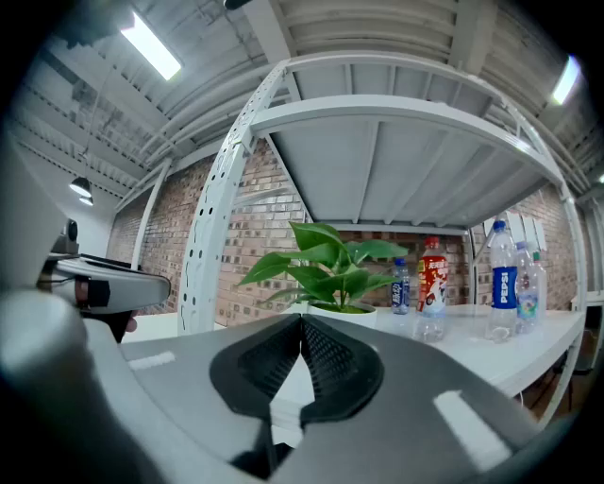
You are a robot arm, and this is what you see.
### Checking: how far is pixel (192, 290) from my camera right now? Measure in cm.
15.0

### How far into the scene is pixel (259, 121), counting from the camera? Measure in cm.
20.5

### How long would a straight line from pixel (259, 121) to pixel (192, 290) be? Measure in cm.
28.9

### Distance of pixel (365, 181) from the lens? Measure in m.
0.379

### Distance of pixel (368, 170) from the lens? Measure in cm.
33.3

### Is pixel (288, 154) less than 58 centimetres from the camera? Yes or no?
Yes.

